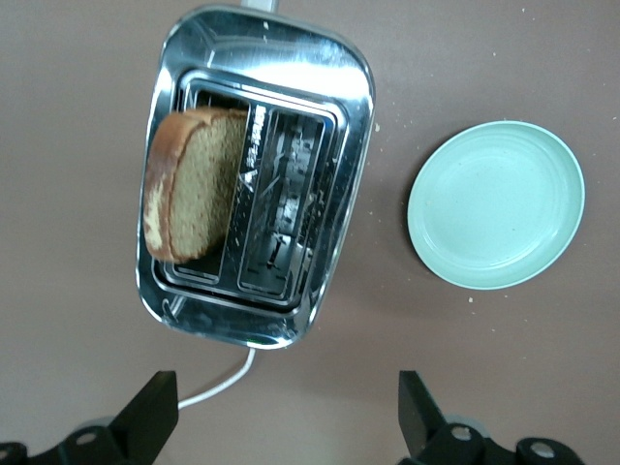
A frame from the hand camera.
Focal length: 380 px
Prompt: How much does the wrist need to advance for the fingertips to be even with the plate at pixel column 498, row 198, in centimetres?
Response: 28.6cm

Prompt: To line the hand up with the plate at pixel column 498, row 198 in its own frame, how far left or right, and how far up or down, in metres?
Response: right 0.229m / up 0.083m

